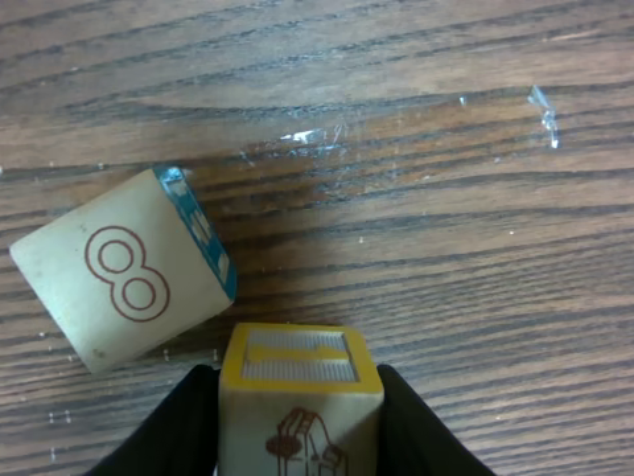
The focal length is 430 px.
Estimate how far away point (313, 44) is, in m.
0.105
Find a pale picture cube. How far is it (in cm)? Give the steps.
Position in the image: (127, 269)
Opposite edges: (90, 202), (165, 339)
Span in the image = √((165 - 90)² + (339 - 202)²) = 156 px
Physical span ≈ 2.9 cm
Depth = focal length · physical span / span in the image = 430 · 2.9 / 156 = 8.0 cm
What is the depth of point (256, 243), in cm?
11.1
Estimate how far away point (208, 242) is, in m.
0.091
